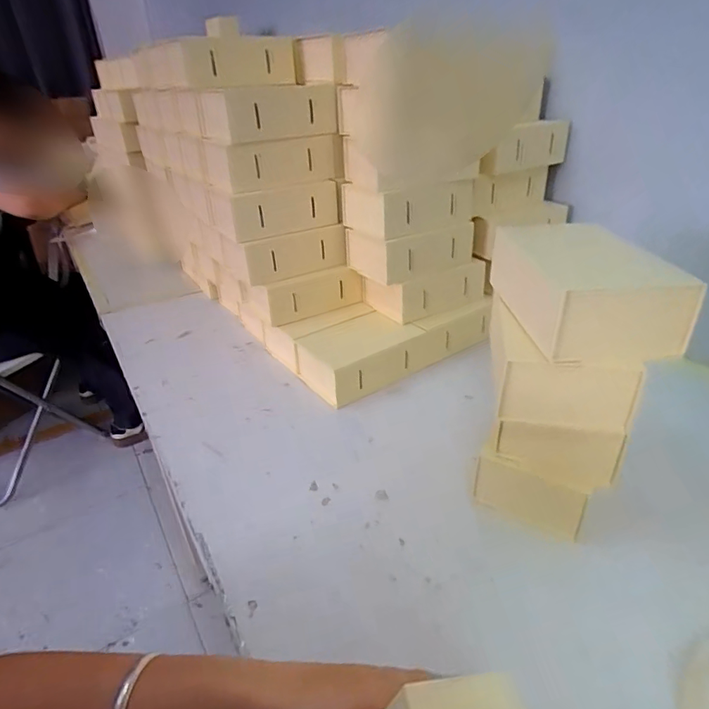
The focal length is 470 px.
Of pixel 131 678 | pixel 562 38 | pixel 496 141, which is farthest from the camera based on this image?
pixel 496 141

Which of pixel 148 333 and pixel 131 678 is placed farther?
pixel 148 333

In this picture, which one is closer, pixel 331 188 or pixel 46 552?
pixel 331 188

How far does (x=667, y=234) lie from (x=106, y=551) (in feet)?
5.058

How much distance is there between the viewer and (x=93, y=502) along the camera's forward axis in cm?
144.3

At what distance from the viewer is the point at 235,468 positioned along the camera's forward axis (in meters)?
0.531

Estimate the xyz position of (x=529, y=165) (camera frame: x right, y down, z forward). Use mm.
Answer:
(271, -293, 736)

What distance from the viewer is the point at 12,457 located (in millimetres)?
1686

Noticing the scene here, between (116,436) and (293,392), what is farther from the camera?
(116,436)

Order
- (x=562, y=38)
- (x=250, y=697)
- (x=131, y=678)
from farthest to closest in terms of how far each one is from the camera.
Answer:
(x=562, y=38) > (x=131, y=678) > (x=250, y=697)

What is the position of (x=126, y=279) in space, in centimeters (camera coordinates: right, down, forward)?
(-69.3, -22.8, 144.4)

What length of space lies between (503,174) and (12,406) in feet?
6.072

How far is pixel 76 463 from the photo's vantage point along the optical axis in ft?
5.294

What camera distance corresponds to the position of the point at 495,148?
0.675m

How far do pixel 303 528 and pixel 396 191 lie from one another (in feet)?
1.419

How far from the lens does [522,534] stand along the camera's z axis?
441mm

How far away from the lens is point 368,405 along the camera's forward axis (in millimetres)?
631

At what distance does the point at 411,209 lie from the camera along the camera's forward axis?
647mm

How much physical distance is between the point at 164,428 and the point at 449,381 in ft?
1.248

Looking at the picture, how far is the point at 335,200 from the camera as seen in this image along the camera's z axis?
2.320ft

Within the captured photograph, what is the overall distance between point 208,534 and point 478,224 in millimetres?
561

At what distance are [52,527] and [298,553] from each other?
1.312 metres

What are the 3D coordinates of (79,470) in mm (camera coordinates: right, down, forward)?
(-913, 385, 1578)
